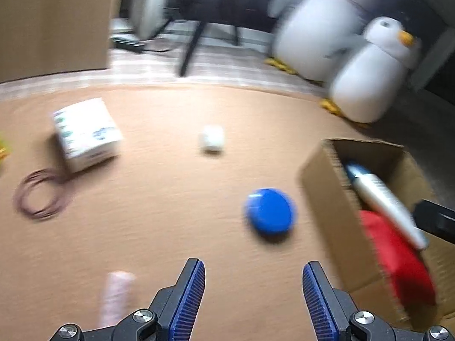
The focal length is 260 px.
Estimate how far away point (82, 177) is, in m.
0.219
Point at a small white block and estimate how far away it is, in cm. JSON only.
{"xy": [211, 137], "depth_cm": 29.1}
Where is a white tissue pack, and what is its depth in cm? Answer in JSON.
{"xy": [87, 133], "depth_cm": 21.4}
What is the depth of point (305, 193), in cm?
30.5
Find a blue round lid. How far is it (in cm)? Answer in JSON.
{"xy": [270, 212], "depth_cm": 25.9}
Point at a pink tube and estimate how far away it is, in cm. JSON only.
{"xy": [116, 296], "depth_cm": 16.2}
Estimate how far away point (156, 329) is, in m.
0.072
